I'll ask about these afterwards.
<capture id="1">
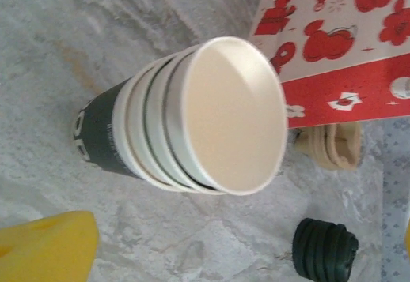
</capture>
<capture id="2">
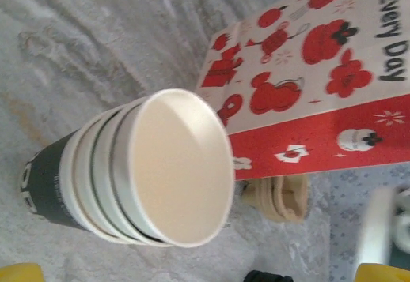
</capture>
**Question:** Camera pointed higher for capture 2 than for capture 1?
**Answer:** Yes

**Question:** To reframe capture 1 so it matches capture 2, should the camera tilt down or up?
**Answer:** Up

